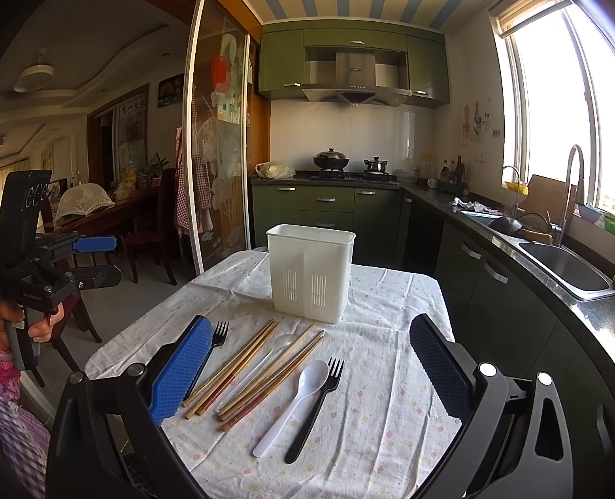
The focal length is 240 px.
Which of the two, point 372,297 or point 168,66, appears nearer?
point 372,297

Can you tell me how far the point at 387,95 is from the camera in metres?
1.70

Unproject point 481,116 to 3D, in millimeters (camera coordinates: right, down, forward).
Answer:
(1281, -991, 1255)

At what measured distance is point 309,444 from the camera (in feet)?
0.69

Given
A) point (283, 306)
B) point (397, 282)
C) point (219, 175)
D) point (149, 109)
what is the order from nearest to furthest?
point (283, 306) < point (397, 282) < point (219, 175) < point (149, 109)

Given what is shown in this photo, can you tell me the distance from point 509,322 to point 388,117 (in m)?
2.24

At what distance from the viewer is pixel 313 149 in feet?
7.59

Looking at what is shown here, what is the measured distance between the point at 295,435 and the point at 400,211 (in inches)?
74.74

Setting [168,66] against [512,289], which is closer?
[512,289]

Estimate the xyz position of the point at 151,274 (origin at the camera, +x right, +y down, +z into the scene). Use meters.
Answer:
(-1.511, 0.235, 2.002)

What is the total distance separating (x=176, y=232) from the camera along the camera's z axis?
172.9 centimetres

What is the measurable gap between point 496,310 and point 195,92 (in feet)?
5.44

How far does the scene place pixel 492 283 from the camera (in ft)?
1.93

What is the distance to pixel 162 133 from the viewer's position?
96.10 inches

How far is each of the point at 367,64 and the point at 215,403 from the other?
7.911 ft

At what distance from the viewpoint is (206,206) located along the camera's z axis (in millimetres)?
1363

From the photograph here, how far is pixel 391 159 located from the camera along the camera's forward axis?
2241mm

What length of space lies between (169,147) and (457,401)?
3.28 m

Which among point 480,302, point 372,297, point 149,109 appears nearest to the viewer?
point 372,297

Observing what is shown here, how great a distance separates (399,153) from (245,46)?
5.812 ft

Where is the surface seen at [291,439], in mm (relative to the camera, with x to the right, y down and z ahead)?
(-19, 217, 216)

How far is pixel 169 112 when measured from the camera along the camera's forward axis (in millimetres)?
2320

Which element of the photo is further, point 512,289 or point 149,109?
point 149,109
